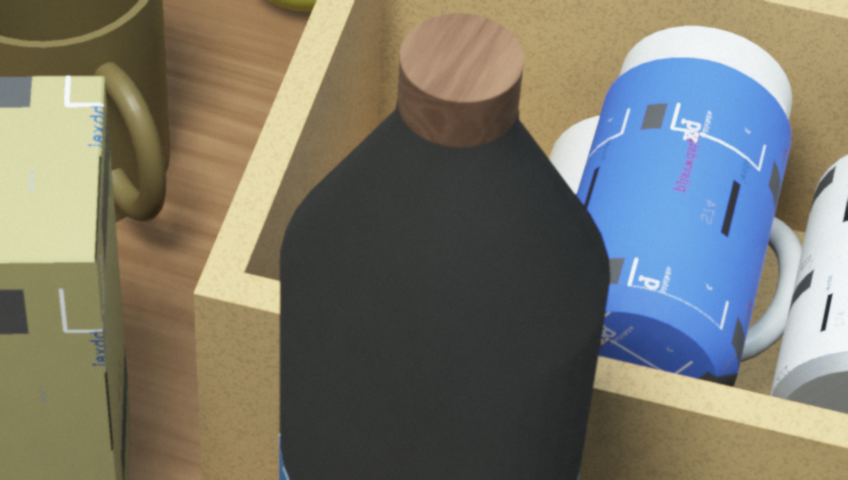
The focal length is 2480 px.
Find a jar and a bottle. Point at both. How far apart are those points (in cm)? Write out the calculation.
Jar: at (687, 197), depth ≈ 80.7 cm
Bottle: at (441, 286), depth ≈ 61.9 cm
Offset in the image plane ≈ 8.5 cm
Depth offset = 80.7 - 61.9 = 18.8 cm
Total distance = √(offset in the image plane² + depth offset²) = √(8.5² + 18.8²) = 20.6 cm
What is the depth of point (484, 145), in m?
0.60
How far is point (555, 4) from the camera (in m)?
0.92
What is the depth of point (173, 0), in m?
1.05
